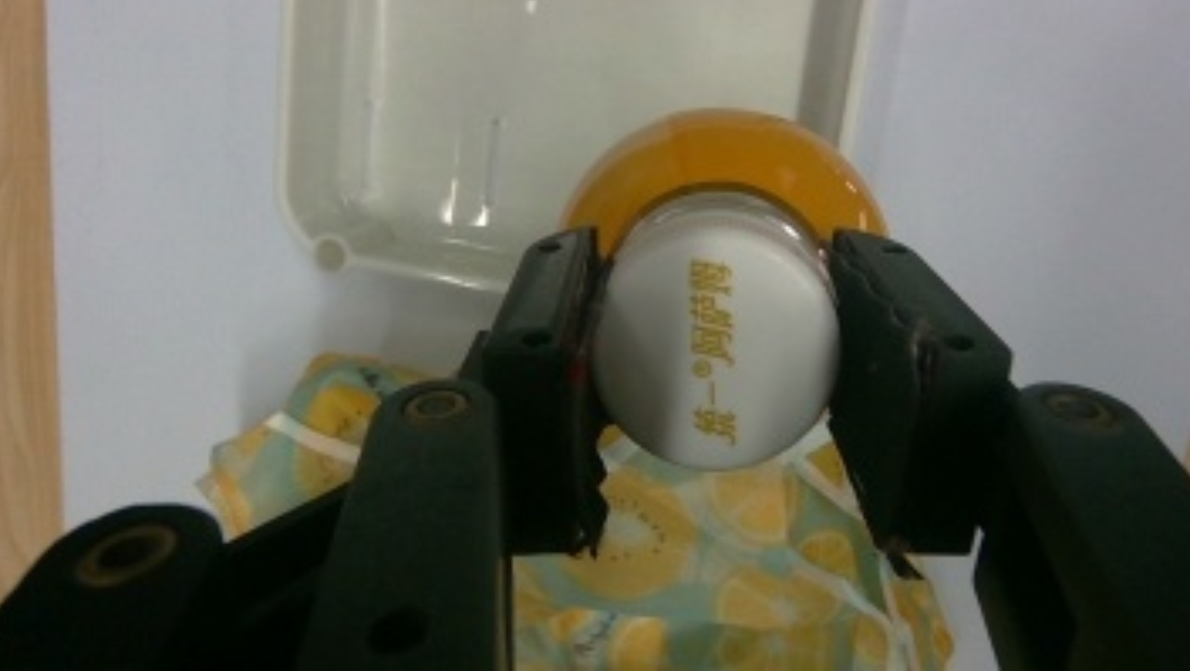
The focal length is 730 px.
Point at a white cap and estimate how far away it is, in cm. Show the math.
Position in the image: (719, 338)
Endpoints: (598, 330), (837, 330)
Size in pixels = 837 - 598 = 239 px
True size ~ 3.0 cm
Distance from the camera = focal length * true size / size in pixels = 730 * 3.0 / 239 = 9.2 cm
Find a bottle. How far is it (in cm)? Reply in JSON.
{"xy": [723, 399], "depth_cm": 9.3}
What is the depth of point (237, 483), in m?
0.269
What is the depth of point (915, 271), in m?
0.093
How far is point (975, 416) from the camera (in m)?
0.076
